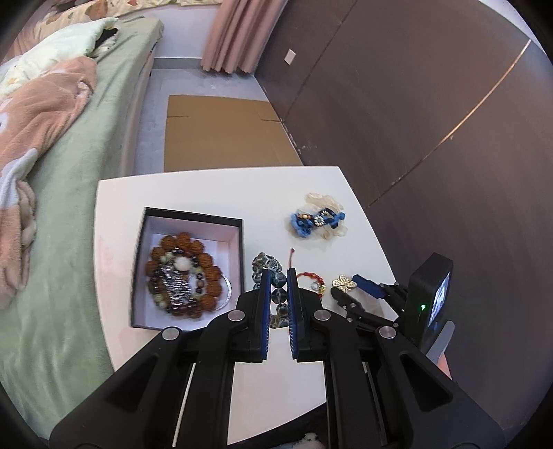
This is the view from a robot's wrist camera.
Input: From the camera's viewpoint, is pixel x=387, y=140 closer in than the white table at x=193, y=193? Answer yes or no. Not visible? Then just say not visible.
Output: No.
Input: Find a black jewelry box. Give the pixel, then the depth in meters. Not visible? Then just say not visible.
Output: x=188, y=273, 0.210 m
